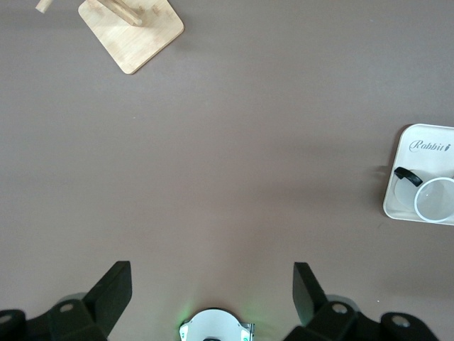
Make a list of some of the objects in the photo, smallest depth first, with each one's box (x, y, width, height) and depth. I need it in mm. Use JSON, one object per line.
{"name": "wooden mug rack", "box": [36, 0, 148, 74], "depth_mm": 560}
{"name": "white tray", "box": [383, 124, 71, 98], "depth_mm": 601}
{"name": "white mug", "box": [394, 167, 60, 56], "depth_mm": 618}

